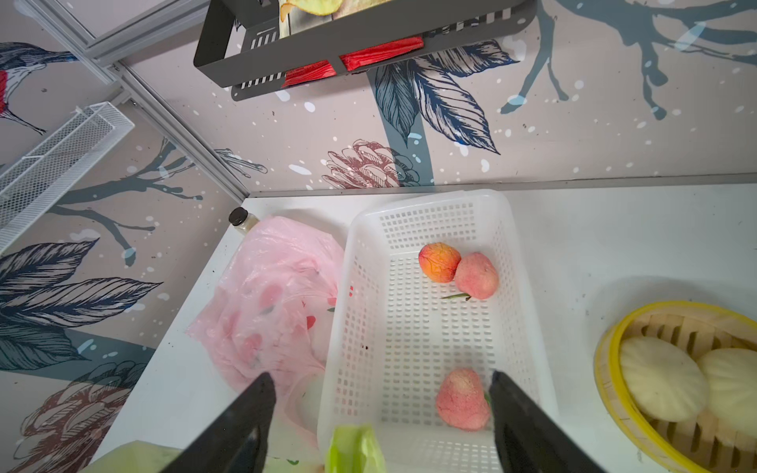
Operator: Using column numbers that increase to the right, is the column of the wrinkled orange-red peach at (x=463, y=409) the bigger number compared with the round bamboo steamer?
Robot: no
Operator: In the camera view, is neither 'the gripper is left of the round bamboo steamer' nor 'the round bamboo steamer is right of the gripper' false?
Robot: yes
